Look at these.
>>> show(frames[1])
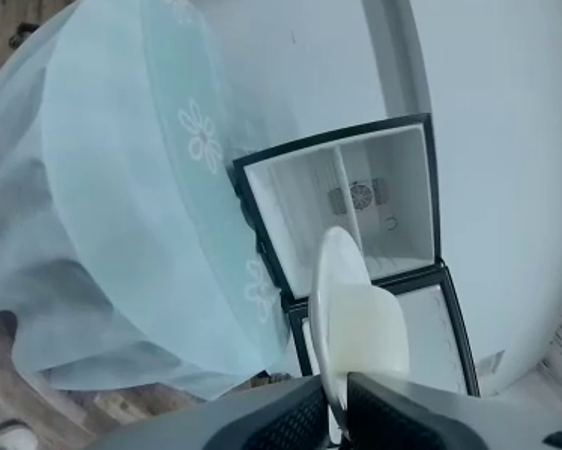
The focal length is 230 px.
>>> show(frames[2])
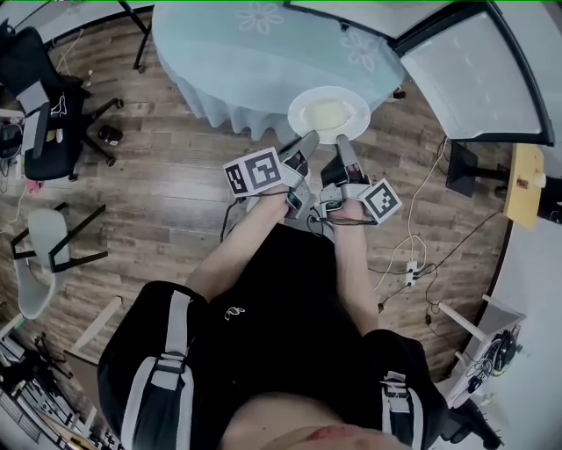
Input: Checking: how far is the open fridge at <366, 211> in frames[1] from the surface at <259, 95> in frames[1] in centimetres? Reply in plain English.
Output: The segment joining the open fridge at <366, 211> in frames[1] and the surface at <259, 95> in frames[1] has a length of 65.6cm.
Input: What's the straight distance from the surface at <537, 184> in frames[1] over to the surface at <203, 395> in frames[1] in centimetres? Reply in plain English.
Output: Between the surface at <537, 184> in frames[1] and the surface at <203, 395> in frames[1], the distance is 170.1cm.
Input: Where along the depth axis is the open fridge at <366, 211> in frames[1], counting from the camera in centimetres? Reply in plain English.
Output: In camera coordinates, the open fridge at <366, 211> in frames[1] has a depth of 69.9cm.
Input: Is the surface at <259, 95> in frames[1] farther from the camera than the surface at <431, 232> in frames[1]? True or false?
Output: true
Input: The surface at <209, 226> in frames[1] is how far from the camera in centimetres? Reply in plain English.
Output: Relative to the camera, the surface at <209, 226> in frames[1] sits at a depth of 40.0cm.
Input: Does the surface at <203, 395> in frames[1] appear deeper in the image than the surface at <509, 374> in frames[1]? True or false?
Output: false
